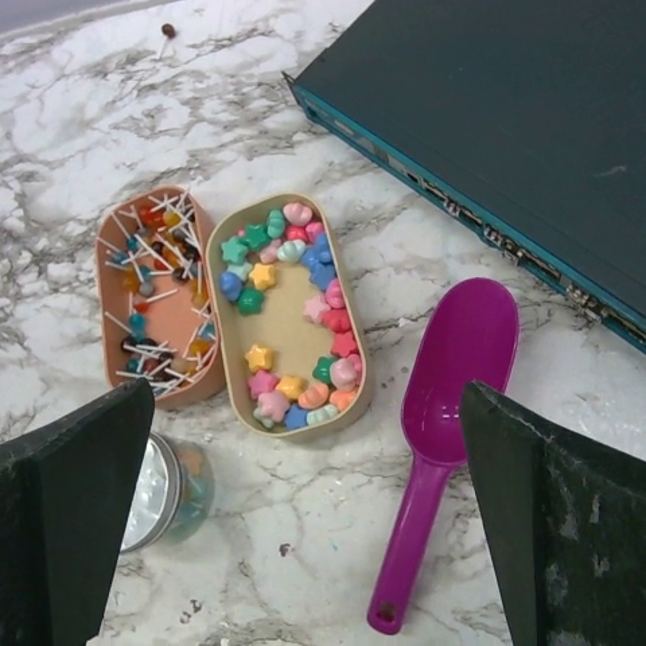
**Forward gap along the gripper's pointing direction between gripper tips and the jar at (174, 494)?**
6.1 centimetres.

**Before grasping the magenta scoop at (473, 329), does the gripper need to go left? Yes or no?**
No.

**What is the projected distance from the fingertips to the beige oval tray at (299, 342) along the approach direction?**
18.0 centimetres.

**Is the target, the beige oval tray at (299, 342), left or right of where the fingers are?**
Left.

